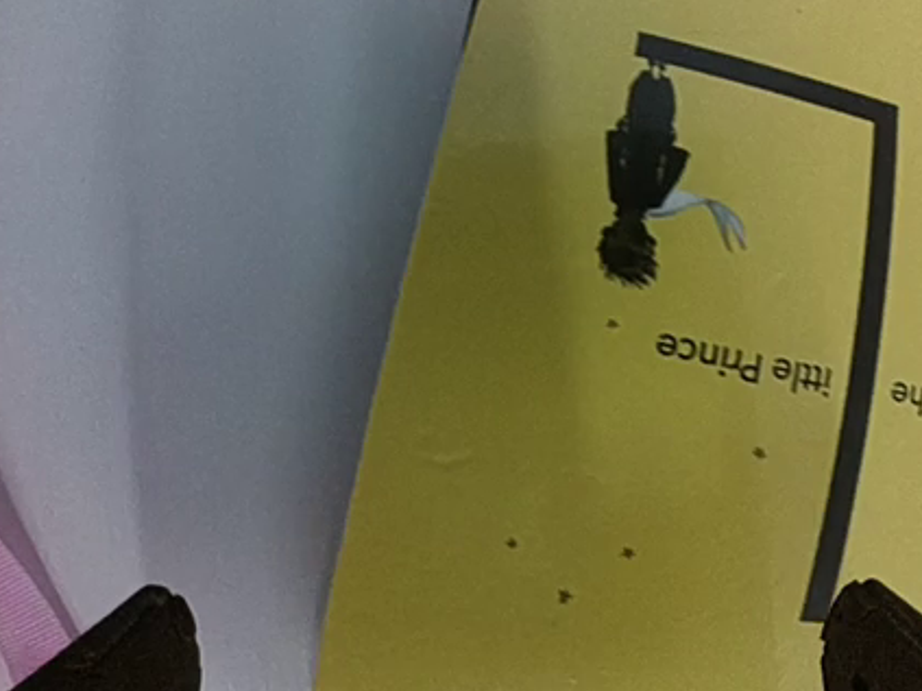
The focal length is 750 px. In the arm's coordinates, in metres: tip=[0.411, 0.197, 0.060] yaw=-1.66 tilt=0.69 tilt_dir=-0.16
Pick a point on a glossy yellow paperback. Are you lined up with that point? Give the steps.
Glossy yellow paperback: at (731, 386)
Where the gripper would land if lowered vertically: (521, 584)
Gap right in the picture ≈ 0.040 m
Gap up in the picture ≈ 0.035 m
Picture right, in the arm's axes = (cos(yaw), sin(yaw)) = (cos(-1.66), sin(-1.66)) = (-0.089, -0.996)
Picture up, in the arm's axes = (-sin(yaw), cos(yaw)) = (0.996, -0.089)
Move = gap right · picture right + gap up · picture up = 0.040 · (-0.089, -0.996) + 0.035 · (0.996, -0.089) = (0.031, -0.043) m
New position = tip + move = (0.411, 0.197) + (0.031, -0.043) = (0.442, 0.154) m
Length of the move = √(0.031² + (-0.043)²) = 0.053 m
Lined up (within 0.02 m)? 0.053 ≥ 0.02, so no
